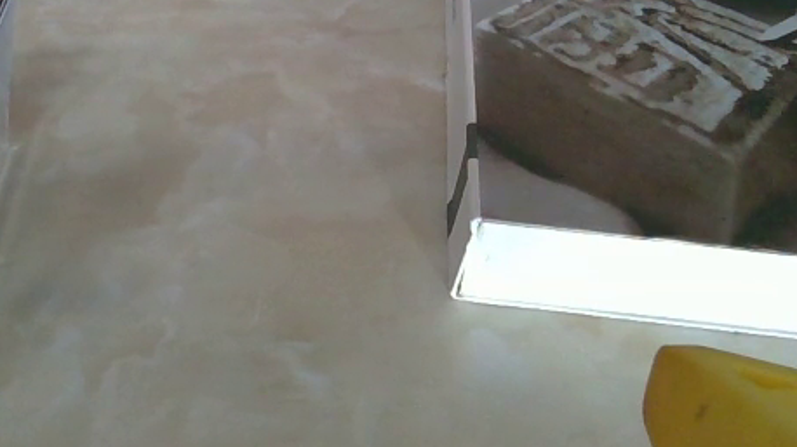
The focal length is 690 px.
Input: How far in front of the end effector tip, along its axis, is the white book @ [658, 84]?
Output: 12 centimeters
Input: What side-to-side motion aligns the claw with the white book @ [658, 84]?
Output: Right by 10 centimeters
